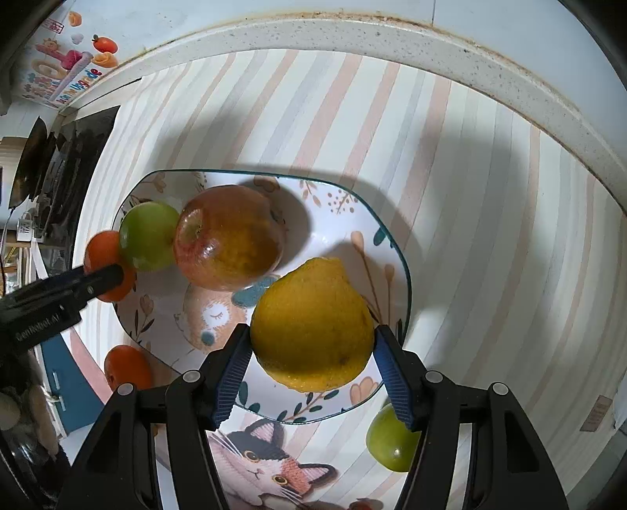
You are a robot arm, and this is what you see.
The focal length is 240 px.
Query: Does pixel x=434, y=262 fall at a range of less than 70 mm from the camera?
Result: No.
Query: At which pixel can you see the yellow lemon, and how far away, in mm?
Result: x=312, y=325, 98 mm
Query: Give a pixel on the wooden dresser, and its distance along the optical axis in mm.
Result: This image doesn't seem to have a wooden dresser in it.
